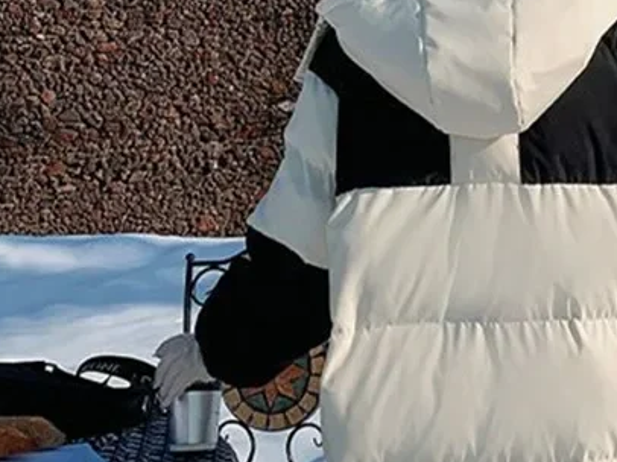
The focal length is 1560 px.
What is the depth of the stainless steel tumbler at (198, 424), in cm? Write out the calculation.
Endpoints: (195, 387), (194, 454)
Physical size: about 8.1 cm
Size in the image = sqrt((195 - 194)^2 + (454 - 387)^2) = 67 px
Distance = focal length * physical size / size in the image = 1560 * 8.1 / 67 = 188.6 cm
